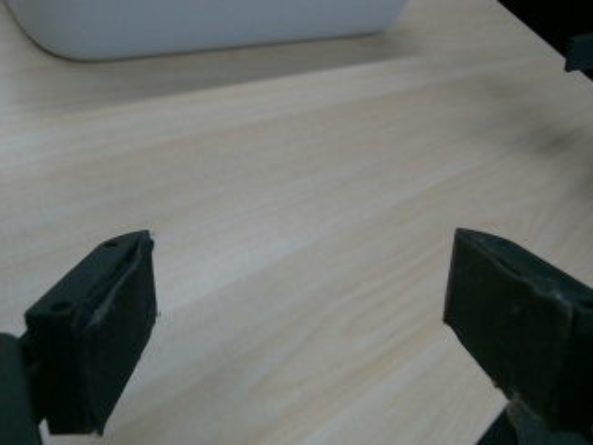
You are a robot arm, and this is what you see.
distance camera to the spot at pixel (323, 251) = 19.8 centimetres
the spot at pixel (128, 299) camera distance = 7.9 centimetres
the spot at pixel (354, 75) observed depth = 30.5 centimetres
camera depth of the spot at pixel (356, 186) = 23.4 centimetres
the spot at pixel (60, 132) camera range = 17.7 centimetres
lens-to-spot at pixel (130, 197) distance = 17.3 centimetres
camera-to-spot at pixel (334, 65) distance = 30.1 centimetres
